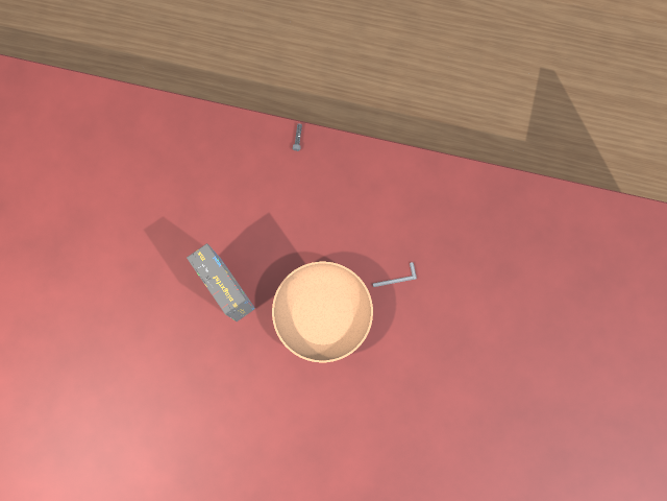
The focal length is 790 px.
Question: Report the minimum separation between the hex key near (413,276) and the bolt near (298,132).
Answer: About 17.6 centimetres

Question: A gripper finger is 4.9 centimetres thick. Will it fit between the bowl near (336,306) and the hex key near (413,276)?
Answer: No

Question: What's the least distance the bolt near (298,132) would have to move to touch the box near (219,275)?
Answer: About 15.0 centimetres

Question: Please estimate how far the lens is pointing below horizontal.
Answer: About 80°

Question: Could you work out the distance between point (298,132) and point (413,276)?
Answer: About 21.3 centimetres

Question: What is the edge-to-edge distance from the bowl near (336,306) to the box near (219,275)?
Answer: About 2.2 centimetres

